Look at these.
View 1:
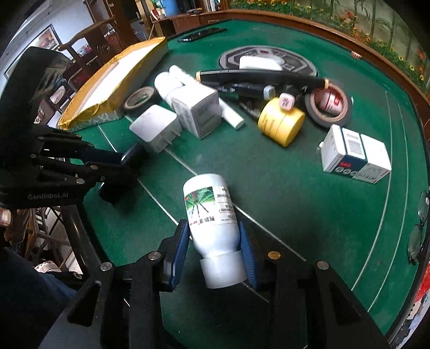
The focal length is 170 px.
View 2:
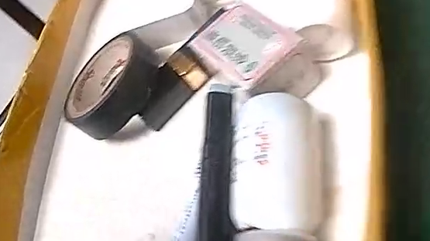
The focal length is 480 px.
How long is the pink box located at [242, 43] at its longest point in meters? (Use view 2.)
Probably 0.057 m.
